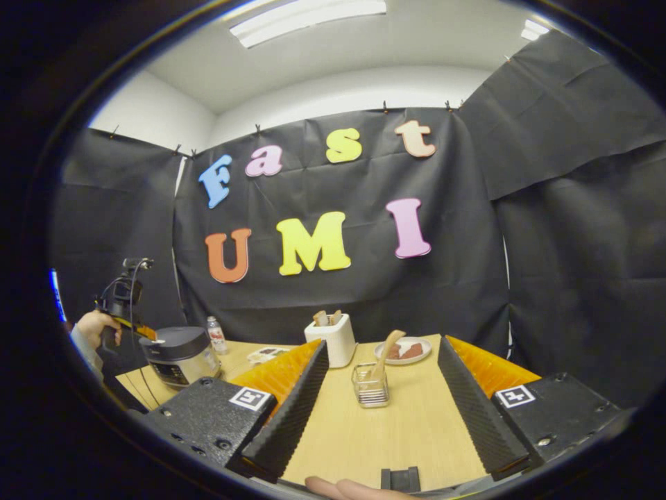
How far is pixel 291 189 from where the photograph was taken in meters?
1.129

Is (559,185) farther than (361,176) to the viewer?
No

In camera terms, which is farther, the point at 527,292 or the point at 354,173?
the point at 354,173

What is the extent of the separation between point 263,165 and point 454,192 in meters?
1.039

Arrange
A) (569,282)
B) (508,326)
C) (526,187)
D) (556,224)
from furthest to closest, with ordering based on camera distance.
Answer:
(508,326) > (526,187) > (556,224) > (569,282)

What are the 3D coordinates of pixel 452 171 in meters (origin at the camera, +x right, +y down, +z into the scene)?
(0.591, -0.465, 0.958)

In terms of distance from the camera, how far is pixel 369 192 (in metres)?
1.059

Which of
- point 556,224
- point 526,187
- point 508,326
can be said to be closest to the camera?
point 556,224

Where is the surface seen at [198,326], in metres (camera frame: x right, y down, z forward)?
(-0.798, 0.469, 1.043)

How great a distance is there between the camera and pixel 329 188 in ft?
3.607

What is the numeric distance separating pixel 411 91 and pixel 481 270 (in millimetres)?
1447

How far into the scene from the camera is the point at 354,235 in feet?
3.410

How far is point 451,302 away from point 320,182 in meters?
0.929

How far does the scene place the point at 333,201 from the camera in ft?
3.598

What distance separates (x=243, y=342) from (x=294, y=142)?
1290mm

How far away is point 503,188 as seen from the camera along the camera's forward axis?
2.516 feet

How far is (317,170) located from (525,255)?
44.29 inches

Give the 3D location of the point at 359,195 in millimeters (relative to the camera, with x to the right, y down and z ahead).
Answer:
(126, -307, 1075)

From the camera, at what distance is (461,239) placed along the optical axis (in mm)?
902

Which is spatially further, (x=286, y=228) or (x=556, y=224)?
(x=286, y=228)

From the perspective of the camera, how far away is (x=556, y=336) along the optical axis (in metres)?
0.476

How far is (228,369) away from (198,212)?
95.1cm

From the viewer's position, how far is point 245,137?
1.168 m
